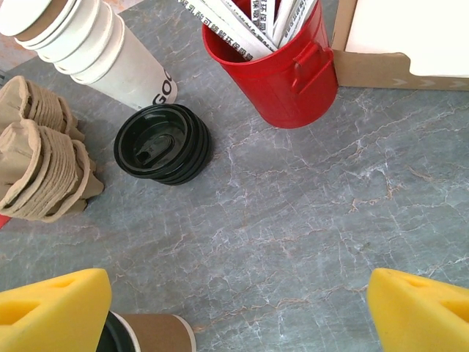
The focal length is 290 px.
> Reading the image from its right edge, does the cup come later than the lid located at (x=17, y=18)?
No.
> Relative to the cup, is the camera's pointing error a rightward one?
Yes.
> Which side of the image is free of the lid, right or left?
Right.
